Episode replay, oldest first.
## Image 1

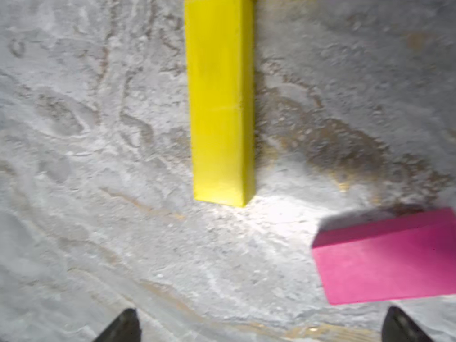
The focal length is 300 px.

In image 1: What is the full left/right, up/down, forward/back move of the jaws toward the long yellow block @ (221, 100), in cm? left by 2.1; up by 4.6; forward by 7.4
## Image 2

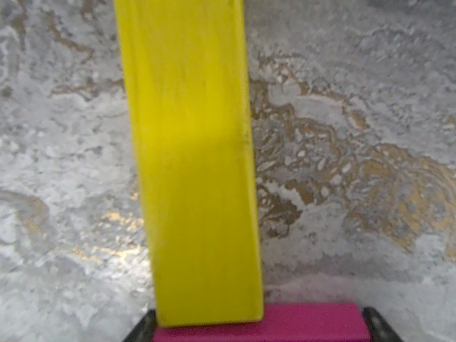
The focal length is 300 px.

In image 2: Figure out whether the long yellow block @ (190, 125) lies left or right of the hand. left
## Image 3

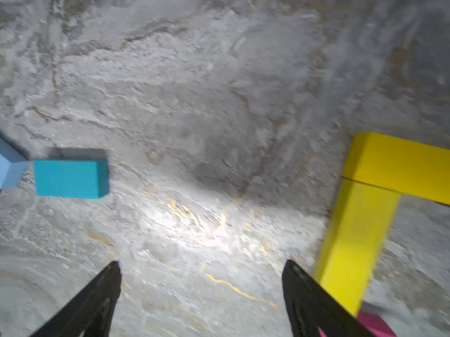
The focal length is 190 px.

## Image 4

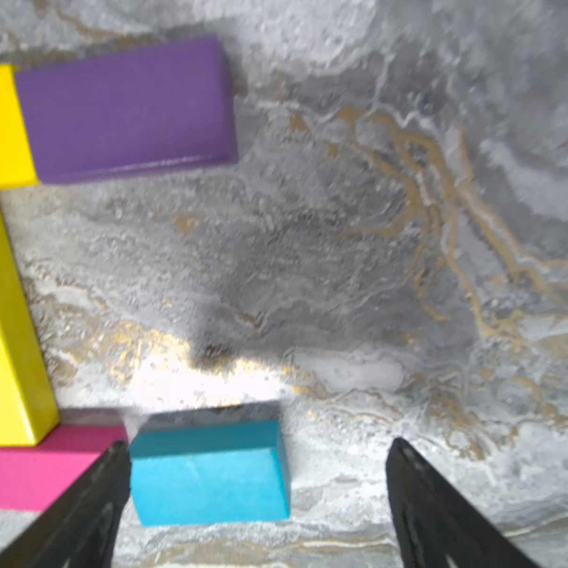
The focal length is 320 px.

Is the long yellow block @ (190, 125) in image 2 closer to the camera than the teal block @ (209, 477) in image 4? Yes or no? Yes
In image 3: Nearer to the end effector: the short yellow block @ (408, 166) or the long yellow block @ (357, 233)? long yellow block
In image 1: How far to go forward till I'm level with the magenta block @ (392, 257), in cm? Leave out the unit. 3.2
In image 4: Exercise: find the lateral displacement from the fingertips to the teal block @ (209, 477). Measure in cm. left by 1.9
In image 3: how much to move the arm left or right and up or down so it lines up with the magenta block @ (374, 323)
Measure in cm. right by 12.7; down by 7.4
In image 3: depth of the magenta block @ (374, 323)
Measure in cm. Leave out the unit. 14.1
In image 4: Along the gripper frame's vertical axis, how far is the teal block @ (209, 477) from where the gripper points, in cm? down by 2.2
